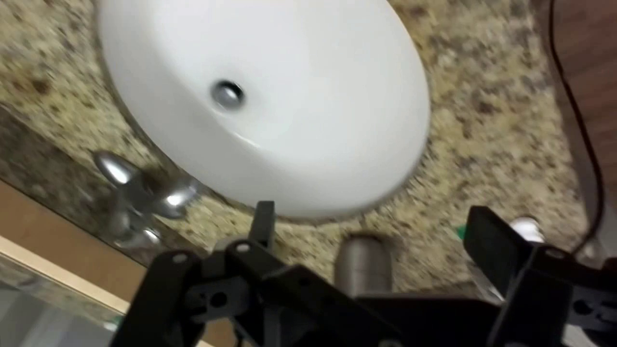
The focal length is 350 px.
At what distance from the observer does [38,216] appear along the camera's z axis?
439 millimetres

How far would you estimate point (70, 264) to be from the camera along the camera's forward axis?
17.49 inches

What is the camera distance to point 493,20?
30.9cm

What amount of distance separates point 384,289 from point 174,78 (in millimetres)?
377

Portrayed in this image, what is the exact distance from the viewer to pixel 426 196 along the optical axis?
1.539 feet

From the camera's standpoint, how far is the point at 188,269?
0.10 metres

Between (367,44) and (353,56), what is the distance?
0.02 m

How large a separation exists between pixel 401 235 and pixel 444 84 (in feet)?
0.84

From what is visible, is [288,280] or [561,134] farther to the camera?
[561,134]

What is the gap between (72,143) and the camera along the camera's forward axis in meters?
0.48

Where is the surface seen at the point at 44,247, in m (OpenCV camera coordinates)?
(-0.321, 0.089, 0.430)

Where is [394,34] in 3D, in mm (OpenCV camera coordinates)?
(80, -130, 327)

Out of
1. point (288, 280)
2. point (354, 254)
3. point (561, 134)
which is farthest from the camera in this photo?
point (354, 254)

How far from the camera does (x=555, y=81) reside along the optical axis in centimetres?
34.1

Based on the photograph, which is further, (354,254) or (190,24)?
(354,254)

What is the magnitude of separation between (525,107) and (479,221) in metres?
0.27

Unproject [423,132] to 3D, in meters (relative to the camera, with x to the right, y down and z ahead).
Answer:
(0.132, -0.048, 0.403)

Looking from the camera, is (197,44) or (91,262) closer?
(197,44)

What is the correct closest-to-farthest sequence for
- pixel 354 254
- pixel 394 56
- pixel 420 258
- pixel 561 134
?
pixel 394 56
pixel 561 134
pixel 354 254
pixel 420 258

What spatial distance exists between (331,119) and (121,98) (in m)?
0.26

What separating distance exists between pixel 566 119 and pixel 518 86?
0.231 ft

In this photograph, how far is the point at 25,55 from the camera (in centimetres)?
39.2

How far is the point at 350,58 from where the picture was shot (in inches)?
13.93
